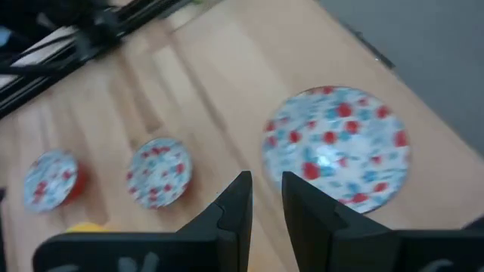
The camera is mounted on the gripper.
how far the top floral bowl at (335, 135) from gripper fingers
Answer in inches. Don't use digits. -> six inches
